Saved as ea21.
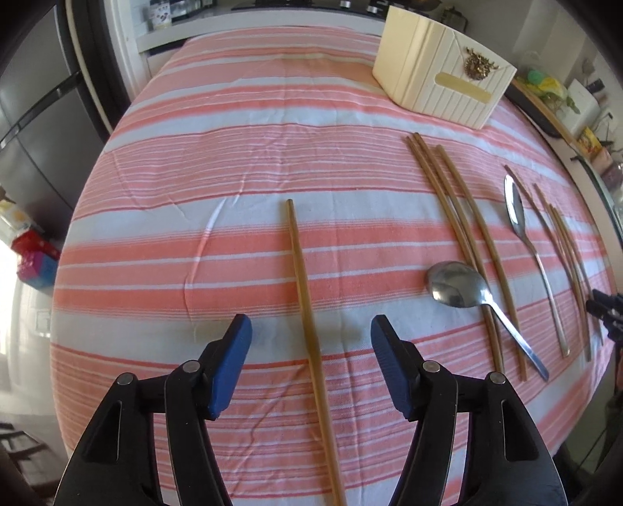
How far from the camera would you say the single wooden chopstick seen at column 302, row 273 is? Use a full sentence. The single wooden chopstick seen at column 302, row 273 sits 13.7cm from the camera.
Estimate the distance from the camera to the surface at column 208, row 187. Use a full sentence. Along the camera's viewing axis, the surface at column 208, row 187 is 15.5cm out.
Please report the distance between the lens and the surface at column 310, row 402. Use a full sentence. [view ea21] Seen from the camera, the surface at column 310, row 402 lies at a depth of 10.7cm.
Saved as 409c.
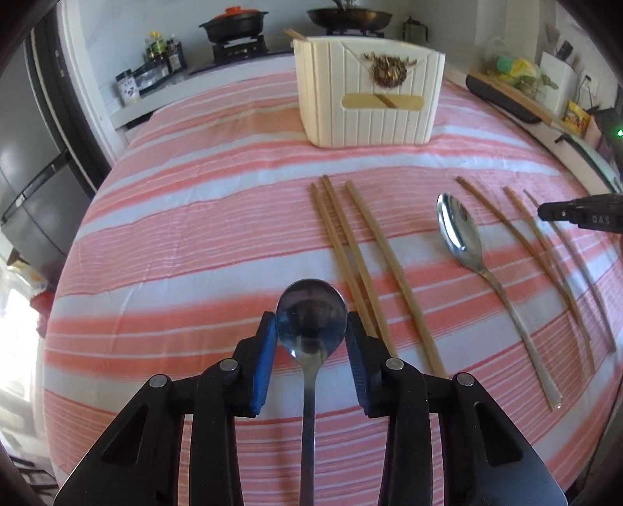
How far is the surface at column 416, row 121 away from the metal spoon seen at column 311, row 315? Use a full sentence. The surface at column 416, row 121 and the metal spoon seen at column 311, row 315 sit about 25.0cm from each other.
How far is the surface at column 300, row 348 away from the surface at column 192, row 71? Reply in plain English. Straight-line distance, the surface at column 300, row 348 to the surface at column 192, row 71: 82.6cm.
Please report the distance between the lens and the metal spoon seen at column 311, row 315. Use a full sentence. Relative to the camera, the metal spoon seen at column 311, row 315 sits at a depth of 10.7cm.
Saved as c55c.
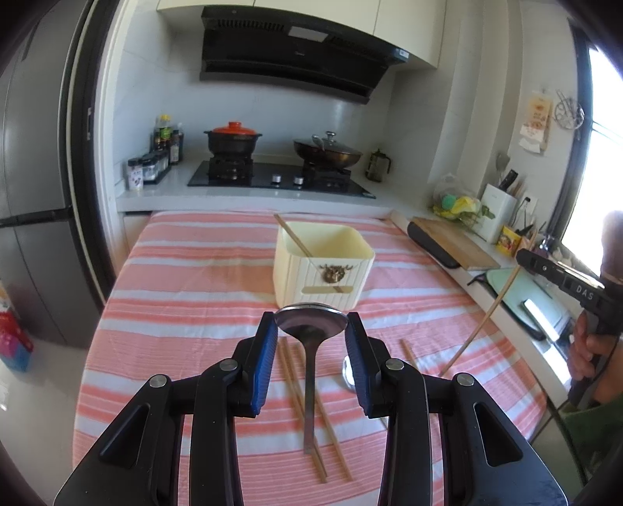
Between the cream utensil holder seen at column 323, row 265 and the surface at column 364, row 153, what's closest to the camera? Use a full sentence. The cream utensil holder seen at column 323, row 265 and the surface at column 364, row 153 differ in depth, and the closer of them is the cream utensil holder seen at column 323, row 265.
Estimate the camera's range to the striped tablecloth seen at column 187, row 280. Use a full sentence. The estimated depth of the striped tablecloth seen at column 187, row 280 from the camera is 44.0cm.
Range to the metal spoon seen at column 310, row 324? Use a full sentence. The metal spoon seen at column 310, row 324 has a depth from the camera of 12.5cm.
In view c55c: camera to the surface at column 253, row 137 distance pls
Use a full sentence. The range from the camera to the surface at column 253, row 137 is 86.9cm.
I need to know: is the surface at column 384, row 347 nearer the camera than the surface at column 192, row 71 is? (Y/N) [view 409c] Y
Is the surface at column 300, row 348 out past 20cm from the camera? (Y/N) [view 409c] N
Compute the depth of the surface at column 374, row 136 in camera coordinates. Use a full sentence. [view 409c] The camera is separated from the surface at column 374, row 136 by 23.9cm.
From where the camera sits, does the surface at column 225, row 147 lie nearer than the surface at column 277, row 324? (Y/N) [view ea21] N
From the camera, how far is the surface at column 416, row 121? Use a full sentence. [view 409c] The distance from the camera to the surface at column 416, row 121 comes out to 22.5cm.
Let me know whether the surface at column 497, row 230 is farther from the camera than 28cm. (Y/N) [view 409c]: N
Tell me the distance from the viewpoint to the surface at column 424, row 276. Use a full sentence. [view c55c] From the lens, the surface at column 424, row 276 is about 62.2cm away.
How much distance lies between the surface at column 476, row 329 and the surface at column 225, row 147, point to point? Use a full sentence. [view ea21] Measured in 3D, the distance from the surface at column 476, row 329 to the surface at column 225, row 147 is 23.4cm.
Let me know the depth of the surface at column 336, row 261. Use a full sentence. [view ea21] The z-distance from the camera to the surface at column 336, row 261 is 14.1cm.
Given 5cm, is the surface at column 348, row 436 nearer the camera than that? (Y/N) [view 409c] N
